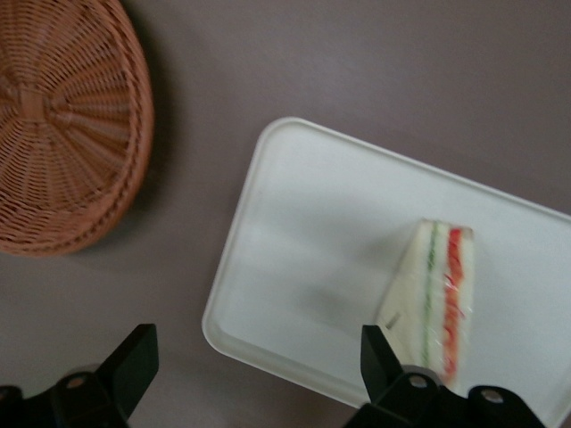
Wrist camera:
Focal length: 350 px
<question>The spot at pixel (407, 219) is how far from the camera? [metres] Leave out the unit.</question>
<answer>0.332</answer>
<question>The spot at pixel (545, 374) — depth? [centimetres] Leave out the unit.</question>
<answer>34.5</answer>
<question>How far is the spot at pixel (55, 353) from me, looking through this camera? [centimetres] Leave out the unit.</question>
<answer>43.5</answer>
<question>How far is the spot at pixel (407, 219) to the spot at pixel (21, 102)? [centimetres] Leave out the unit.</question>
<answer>40.3</answer>
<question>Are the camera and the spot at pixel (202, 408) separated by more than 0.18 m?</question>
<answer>yes</answer>
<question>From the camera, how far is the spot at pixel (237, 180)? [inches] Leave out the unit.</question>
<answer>13.7</answer>
